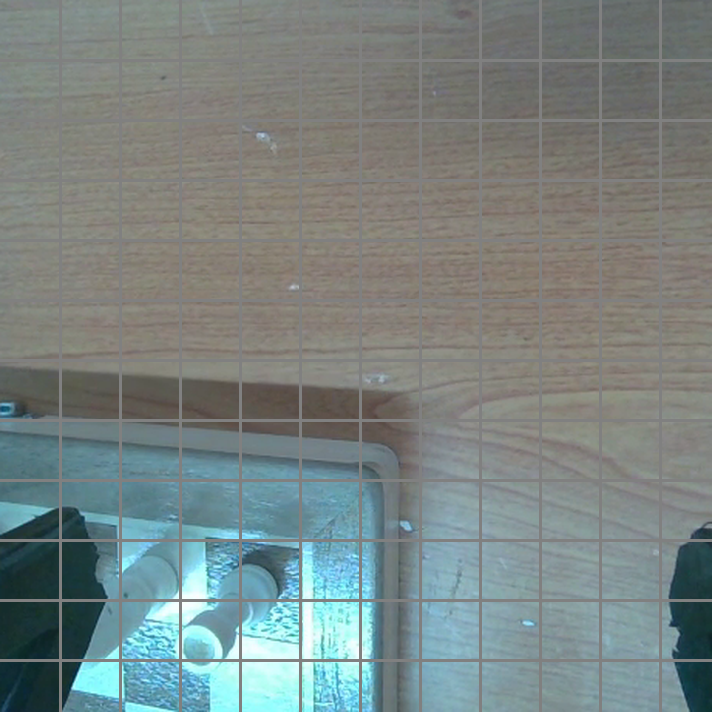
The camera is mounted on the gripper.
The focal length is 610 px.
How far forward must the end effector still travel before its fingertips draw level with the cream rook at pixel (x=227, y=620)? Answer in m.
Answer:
0.037 m
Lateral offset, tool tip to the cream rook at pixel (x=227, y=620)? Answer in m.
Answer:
0.042 m left
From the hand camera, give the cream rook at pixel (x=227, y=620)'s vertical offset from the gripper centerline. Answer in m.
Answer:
0.061 m down
